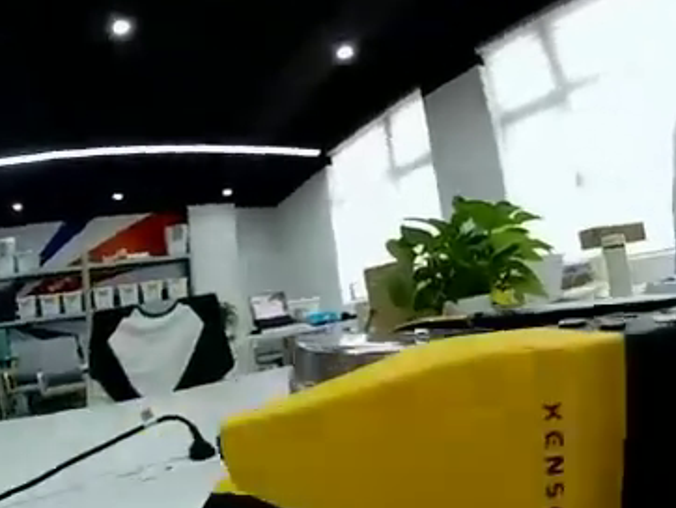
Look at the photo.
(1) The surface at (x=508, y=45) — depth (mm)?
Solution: 2425 millimetres
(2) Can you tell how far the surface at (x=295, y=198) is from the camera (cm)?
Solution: 530.1 centimetres
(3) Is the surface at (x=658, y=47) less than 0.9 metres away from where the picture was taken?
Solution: nope
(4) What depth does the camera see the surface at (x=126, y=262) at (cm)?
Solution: 446.1 centimetres
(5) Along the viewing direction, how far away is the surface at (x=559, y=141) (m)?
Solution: 2.170 metres
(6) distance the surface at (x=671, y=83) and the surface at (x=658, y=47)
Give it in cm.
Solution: 25.2 centimetres
